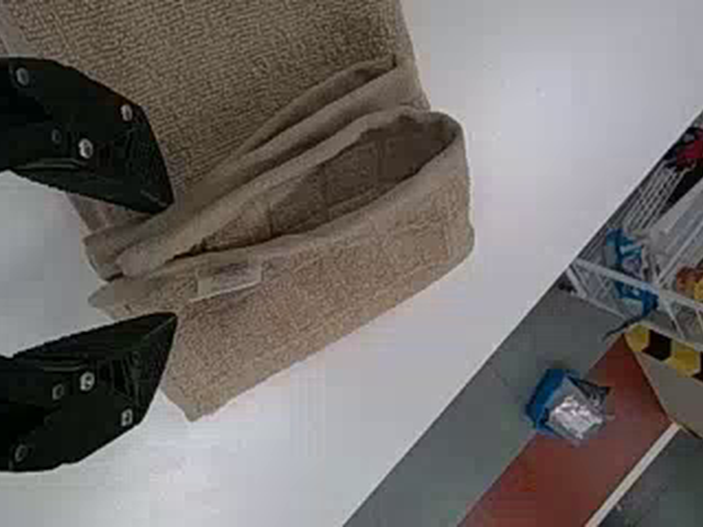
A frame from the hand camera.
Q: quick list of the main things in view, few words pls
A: Towel, gripper fingers, white table, wire rack, blue item on floor
Q: Verify: the spot at (660, 117) has smaller depth from the camera than the spot at (143, 51). Return a boolean.
A: False
Q: For the spot at (170, 451) and the little pale label located at (227, 279), which is farther from the camera? Answer in a sentence.
A: Comparing the spot at (170, 451) with the little pale label located at (227, 279), the object at greater depth is the spot at (170, 451).
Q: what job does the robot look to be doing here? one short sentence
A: It seems to be folding a towel.
Q: Please identify which of the spot at (559, 304) and the spot at (130, 66) is nearest the camera. Answer in a sentence.
A: In the depth comparison of the spot at (559, 304) and the spot at (130, 66), the closer one is the spot at (130, 66).
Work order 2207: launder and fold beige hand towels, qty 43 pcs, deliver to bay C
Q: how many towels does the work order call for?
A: 43 pcs
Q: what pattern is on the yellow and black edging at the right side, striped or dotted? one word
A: Striped
